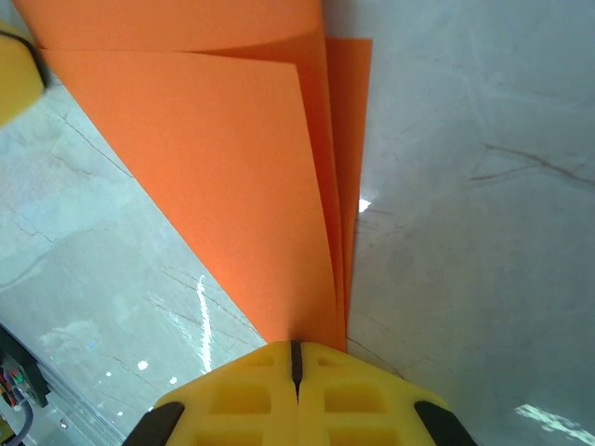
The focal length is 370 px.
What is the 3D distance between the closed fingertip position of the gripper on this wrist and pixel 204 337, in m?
0.041

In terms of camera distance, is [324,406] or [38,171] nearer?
[324,406]

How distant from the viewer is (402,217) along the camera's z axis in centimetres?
6.2

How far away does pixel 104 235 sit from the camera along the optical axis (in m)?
0.129

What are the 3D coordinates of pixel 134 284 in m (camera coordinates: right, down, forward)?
(-0.058, 0.022, 0.132)

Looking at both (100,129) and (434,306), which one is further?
(100,129)

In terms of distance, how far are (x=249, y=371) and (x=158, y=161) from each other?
0.055m

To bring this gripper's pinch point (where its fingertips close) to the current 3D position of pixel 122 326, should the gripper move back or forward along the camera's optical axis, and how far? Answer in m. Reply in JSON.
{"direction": "forward", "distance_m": 0.065}

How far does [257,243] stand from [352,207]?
2.7 cm

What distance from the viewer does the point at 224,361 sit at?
0.392 feet

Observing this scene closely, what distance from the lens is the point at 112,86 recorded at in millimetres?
88

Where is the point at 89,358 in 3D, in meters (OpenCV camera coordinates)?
(-0.118, 0.078, 0.210)

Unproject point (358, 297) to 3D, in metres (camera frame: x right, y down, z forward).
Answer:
(0.013, 0.015, 0.075)

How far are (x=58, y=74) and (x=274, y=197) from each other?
0.075 metres

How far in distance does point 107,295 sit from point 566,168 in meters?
0.158

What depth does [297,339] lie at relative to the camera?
9.0 cm

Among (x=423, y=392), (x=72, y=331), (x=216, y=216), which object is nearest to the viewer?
(x=423, y=392)

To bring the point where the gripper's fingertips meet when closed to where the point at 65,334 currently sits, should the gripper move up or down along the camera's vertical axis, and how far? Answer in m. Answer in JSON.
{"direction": "down", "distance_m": 0.032}

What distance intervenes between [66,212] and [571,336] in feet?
0.509

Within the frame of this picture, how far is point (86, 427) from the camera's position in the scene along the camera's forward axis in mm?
307

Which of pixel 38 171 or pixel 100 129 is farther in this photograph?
pixel 38 171

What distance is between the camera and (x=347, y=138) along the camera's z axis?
6.0 centimetres

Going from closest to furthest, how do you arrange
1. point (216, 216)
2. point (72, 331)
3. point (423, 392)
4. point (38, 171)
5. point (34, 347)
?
1. point (423, 392)
2. point (216, 216)
3. point (38, 171)
4. point (72, 331)
5. point (34, 347)

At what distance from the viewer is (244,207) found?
0.262 feet

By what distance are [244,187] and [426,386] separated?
5.6cm

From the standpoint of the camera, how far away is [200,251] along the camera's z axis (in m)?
0.099

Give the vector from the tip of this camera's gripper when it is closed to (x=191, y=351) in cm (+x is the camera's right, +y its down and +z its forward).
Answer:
(-3.8, 1.0, 3.7)
